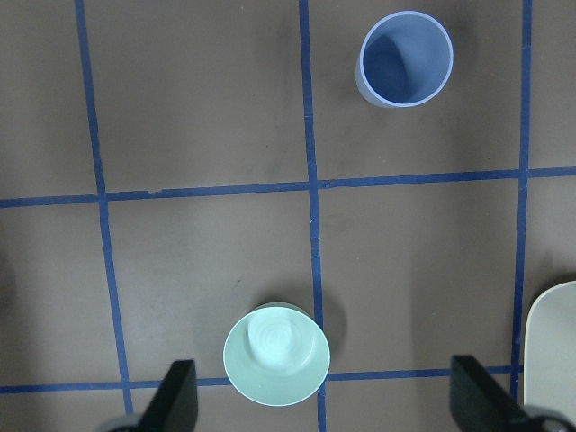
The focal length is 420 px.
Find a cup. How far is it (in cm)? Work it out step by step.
Location: (276, 350)
Endpoints: (240, 320), (313, 392)
Size in the image = √((313 − 240)² + (392 − 320)²) = 103 px
Real size ≈ 11.6 cm
Distance = focal length × real size ÷ size in the image = 420 × 11.6 ÷ 103 = 47.3 cm
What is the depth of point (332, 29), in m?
0.447
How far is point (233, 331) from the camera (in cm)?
47.7
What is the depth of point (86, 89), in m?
0.465
